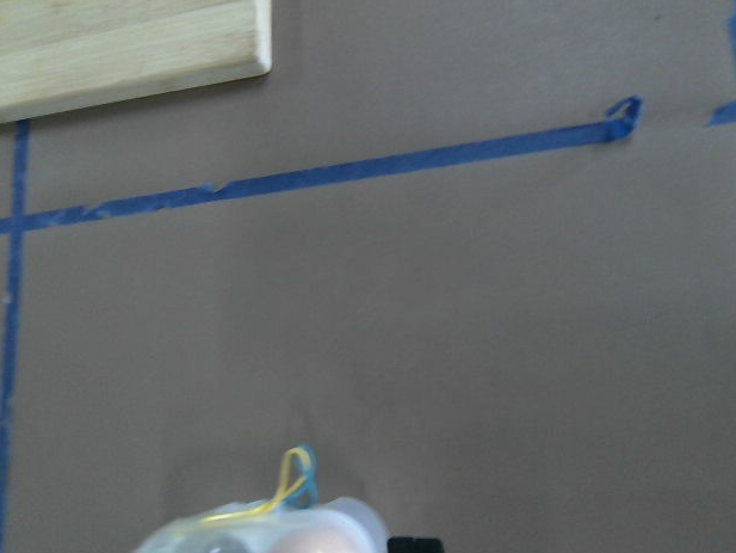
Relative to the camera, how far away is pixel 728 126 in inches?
9.84

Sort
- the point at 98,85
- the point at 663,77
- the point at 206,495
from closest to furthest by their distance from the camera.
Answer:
the point at 663,77
the point at 206,495
the point at 98,85

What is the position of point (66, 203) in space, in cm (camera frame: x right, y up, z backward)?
(-17.9, 4.3, -32.7)

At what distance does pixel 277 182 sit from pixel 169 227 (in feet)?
0.220

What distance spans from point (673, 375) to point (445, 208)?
12.7 cm

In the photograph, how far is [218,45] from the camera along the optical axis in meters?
0.297

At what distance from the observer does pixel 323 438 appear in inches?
10.67

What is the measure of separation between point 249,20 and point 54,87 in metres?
0.126

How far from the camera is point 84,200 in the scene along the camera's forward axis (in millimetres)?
324

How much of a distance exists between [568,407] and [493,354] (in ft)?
0.132

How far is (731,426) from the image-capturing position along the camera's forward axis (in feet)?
0.764

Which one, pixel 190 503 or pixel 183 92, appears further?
pixel 183 92

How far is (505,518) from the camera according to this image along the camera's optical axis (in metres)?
0.248

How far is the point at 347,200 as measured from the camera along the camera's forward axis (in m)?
0.287

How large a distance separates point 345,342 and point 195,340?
0.272 feet

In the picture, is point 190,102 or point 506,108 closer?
point 506,108

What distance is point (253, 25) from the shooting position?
0.294m

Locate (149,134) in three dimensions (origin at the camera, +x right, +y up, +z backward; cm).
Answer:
(-12.7, 8.3, -32.0)

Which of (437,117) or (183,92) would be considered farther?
(183,92)

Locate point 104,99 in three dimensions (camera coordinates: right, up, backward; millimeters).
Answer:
(-154, 103, -321)

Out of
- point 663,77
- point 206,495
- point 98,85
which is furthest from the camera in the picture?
point 98,85

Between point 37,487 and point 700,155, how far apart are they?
1.242ft

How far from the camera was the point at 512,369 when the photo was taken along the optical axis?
25.6 centimetres
